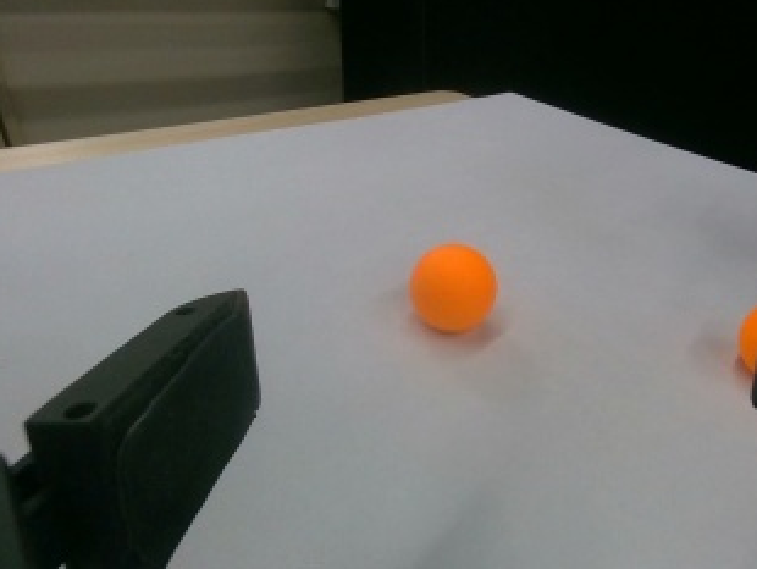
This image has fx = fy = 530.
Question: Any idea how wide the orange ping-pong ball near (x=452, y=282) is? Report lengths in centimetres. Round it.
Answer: 4 centimeters

